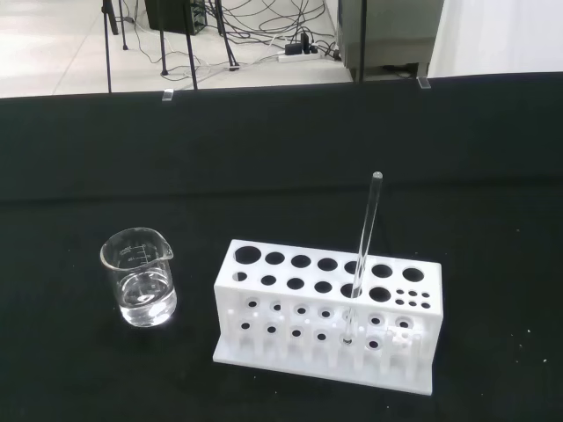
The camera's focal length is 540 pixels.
Point (506, 235) is at a depth of seventy-two centimetres.
The camera is separated from point (420, 386) by fifty-five centimetres.
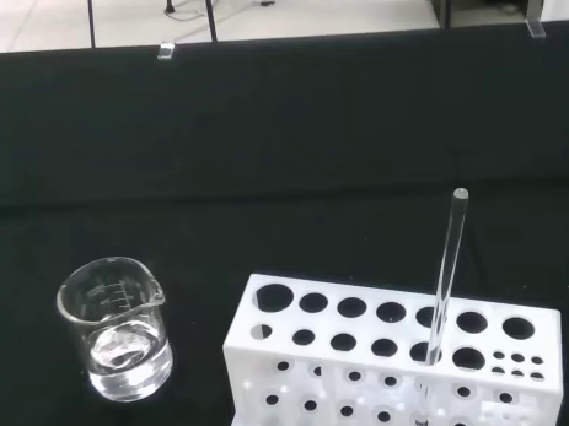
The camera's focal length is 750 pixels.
Point (545, 362) is at a depth of forty-nine centimetres.
The camera is separated from point (148, 70) by ninety-nine centimetres.
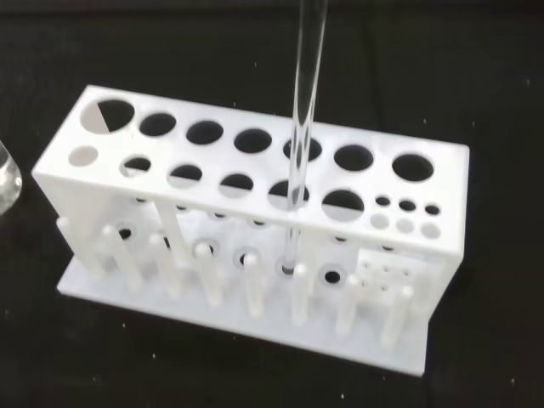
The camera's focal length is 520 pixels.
Point (66, 198) is at a depth of thirty centimetres.
The camera is separated from point (487, 100) by forty-two centimetres.
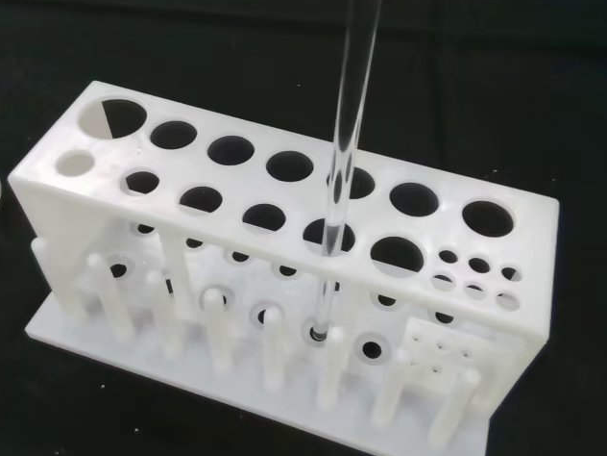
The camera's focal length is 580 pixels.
Point (207, 357) is at a depth of twenty-nine centimetres.
The camera is separated from point (126, 70) by forty-four centimetres.
